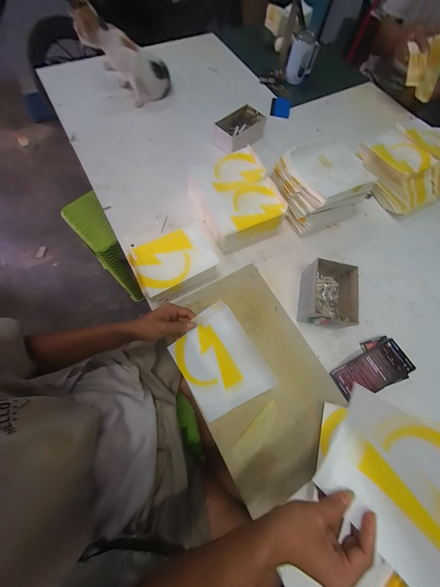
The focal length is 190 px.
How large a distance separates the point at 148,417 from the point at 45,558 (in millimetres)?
243

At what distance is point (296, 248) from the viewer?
0.550 metres

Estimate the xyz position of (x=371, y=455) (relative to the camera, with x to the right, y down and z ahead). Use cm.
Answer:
(21.4, 22.9, 27.2)

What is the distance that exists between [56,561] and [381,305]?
717 millimetres

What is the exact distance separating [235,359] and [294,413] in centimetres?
17.5

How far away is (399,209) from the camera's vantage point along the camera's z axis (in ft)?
1.856

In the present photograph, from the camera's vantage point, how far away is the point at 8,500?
0.598 ft

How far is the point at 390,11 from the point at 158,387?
1.719 metres

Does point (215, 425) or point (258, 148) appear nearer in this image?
point (215, 425)

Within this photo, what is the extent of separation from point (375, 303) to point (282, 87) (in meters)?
0.937

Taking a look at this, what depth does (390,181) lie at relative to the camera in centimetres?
54.9

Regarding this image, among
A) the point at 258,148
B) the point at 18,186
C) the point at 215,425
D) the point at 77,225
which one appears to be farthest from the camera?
the point at 18,186

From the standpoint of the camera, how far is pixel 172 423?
0.465 meters

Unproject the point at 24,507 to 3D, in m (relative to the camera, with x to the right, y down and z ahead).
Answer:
(-0.198, 0.217, 0.195)

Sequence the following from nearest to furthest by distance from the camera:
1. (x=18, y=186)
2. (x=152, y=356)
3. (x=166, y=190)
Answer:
(x=152, y=356), (x=166, y=190), (x=18, y=186)

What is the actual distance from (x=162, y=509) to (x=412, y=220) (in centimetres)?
101.9

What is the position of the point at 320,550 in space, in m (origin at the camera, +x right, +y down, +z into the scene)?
(0.118, 0.304, 0.228)

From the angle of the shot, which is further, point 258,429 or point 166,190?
point 166,190

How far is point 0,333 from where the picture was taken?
1.010ft

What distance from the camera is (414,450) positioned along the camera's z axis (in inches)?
9.27

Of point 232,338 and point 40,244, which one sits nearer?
point 232,338

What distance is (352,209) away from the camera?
0.576 m

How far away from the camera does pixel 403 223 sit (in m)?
0.591
